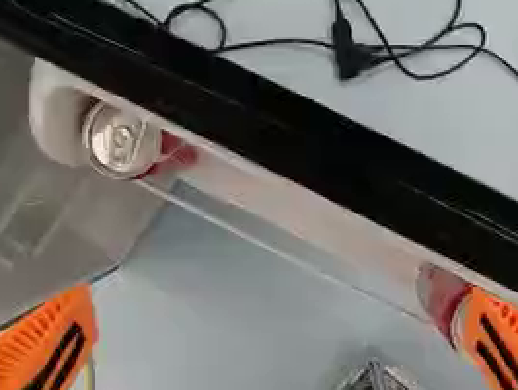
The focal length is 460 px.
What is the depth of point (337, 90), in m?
1.014
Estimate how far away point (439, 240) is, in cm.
22.6
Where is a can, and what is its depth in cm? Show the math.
Position in the image: (121, 143)
Endpoints: (82, 130), (158, 159)
Size in the image = sqrt((158 - 82)**2 + (159 - 130)**2) = 81 px
True size ~ 5.5 cm
Depth = focal length * true size / size in the image = 460 * 5.5 / 81 = 31.2 cm
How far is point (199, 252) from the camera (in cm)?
105.2
